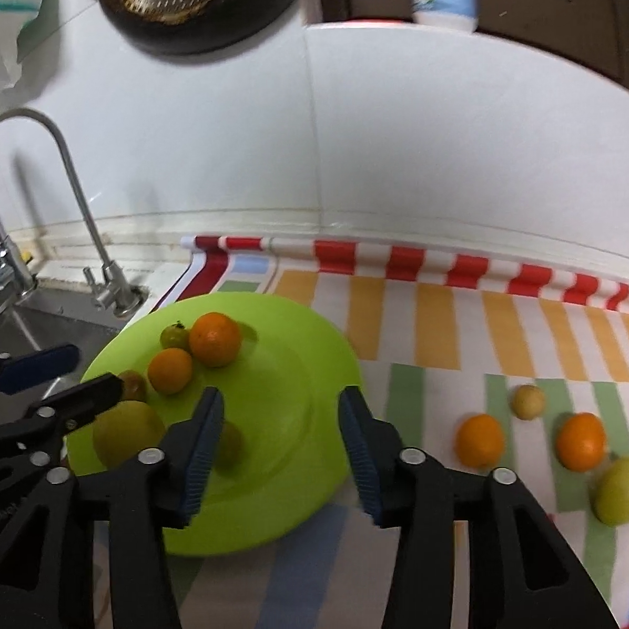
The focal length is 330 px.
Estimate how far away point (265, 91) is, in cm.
25.0
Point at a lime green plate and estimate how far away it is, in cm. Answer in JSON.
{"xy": [289, 373], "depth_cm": 23.5}
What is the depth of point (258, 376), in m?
0.239
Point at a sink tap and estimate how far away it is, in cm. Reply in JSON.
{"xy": [117, 293], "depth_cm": 33.8}
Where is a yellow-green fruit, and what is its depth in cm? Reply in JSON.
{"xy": [128, 428], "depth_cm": 16.3}
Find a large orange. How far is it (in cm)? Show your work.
Location: (216, 335)
Edge pixels: (202, 362), (228, 316)
Apparent size = √((228 - 202)² + (362 - 316)²) = 53 px
Actual size ≈ 3.9 cm
Depth = focal length × actual size / apparent size = 330 × 3.9 / 53 = 24.3 cm
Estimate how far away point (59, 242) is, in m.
0.458
